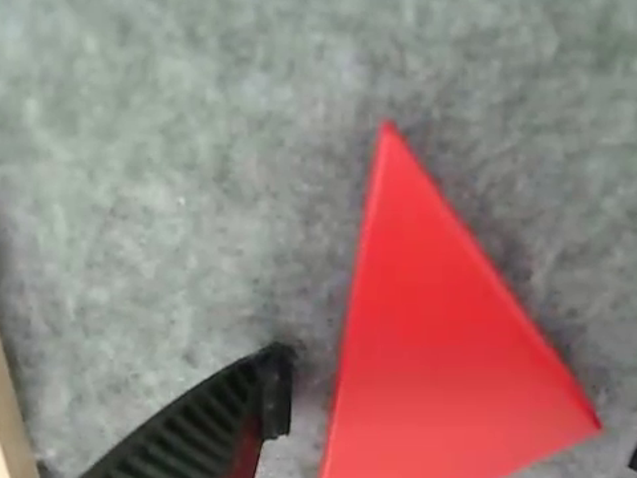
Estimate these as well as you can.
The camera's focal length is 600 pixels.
The distance between the camera and the red triangle at (437, 356) comes out to 105mm.
Judging by eye, the spot at (629, 116) is 96mm from the camera.
The depth of the spot at (595, 364) is 115mm.
The camera depth at the spot at (520, 448) is 110mm.
The estimated depth of the spot at (216, 112) from the camera is 99mm.
In camera coordinates, the spot at (588, 308) has a depth of 110mm.
The distance from the camera to the spot at (544, 105) is 96mm.
The 3D distance between the red triangle at (437, 356) and the spot at (520, 448) comes to 25mm.
